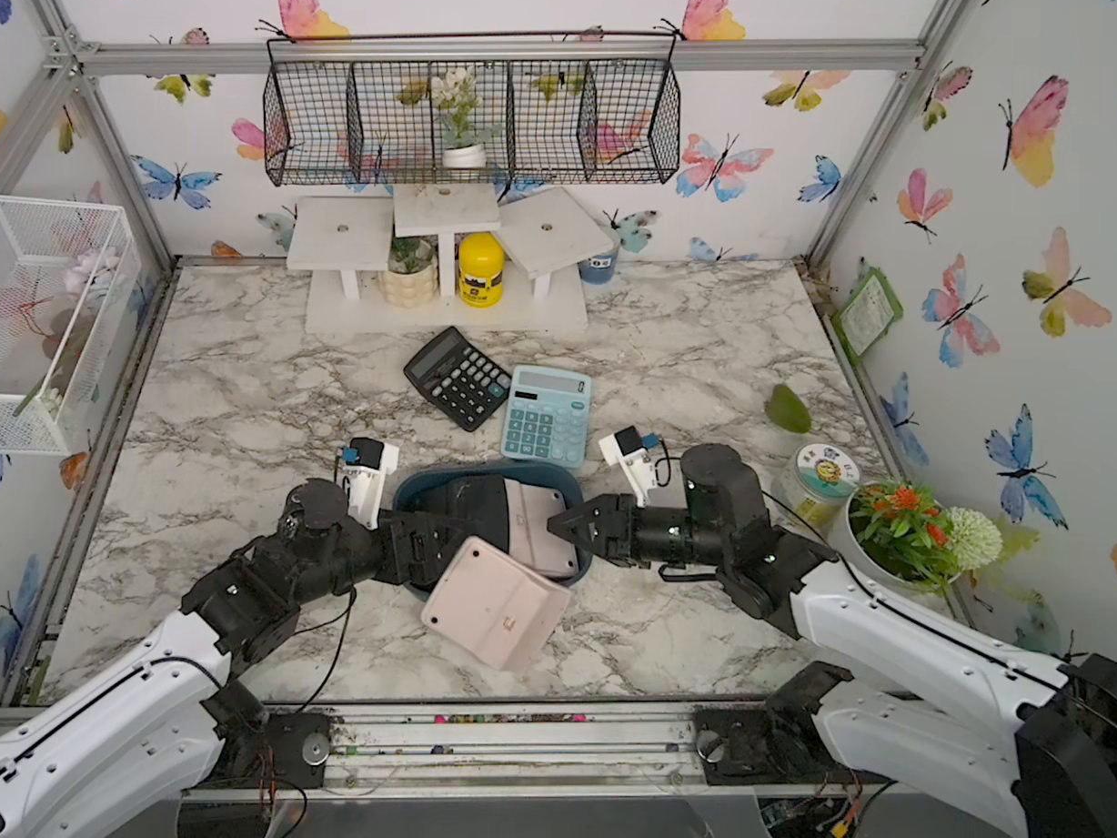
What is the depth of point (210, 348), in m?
1.115
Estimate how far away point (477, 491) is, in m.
0.848
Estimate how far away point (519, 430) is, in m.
0.999
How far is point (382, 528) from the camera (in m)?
0.696
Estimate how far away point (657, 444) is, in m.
0.765
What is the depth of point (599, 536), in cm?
71.8
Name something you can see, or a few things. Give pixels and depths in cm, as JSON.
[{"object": "white wooden riser shelf", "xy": [344, 285], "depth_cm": 114.0}, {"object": "green framed card", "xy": [862, 328], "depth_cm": 113.1}]
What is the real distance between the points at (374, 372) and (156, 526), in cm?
37.2
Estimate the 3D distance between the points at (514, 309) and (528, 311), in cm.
3.0
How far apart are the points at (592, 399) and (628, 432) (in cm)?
25.9
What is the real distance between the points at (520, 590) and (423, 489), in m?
0.190
